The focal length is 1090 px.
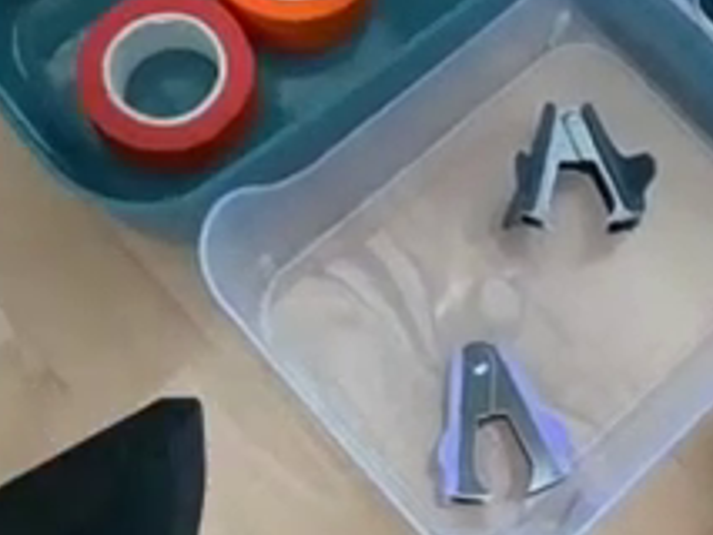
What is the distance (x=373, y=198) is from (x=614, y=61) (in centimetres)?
10.8

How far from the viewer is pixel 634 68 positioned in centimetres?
41.1

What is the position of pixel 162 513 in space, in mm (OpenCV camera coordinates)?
(-16, 21, 93)

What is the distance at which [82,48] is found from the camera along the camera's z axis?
38.5 centimetres

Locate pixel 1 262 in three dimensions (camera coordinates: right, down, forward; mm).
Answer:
(-124, -2, 392)

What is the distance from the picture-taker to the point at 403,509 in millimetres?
368

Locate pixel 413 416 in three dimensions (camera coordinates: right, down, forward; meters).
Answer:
(0.021, 0.052, 0.379)

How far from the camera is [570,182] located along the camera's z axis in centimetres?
40.3

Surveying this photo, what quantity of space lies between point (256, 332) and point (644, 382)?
139mm

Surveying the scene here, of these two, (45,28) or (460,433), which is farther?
(45,28)

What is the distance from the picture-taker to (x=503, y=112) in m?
0.408

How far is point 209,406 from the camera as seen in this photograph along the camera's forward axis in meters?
0.380

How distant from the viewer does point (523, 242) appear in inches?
15.61

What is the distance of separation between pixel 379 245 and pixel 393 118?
50 millimetres

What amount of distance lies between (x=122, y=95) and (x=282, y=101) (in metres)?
0.058

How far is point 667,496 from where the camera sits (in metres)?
0.373

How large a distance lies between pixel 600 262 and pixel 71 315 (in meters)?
0.190

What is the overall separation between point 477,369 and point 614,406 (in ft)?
0.170

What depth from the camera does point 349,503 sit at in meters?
0.372

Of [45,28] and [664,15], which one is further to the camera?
[45,28]
